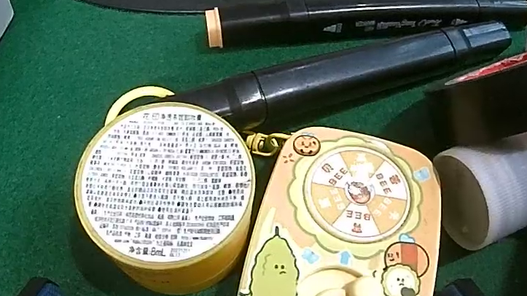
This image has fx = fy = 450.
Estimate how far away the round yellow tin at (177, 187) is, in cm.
9.8
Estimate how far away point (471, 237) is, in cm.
10.6
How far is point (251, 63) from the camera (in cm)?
15.8
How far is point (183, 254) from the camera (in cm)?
8.7
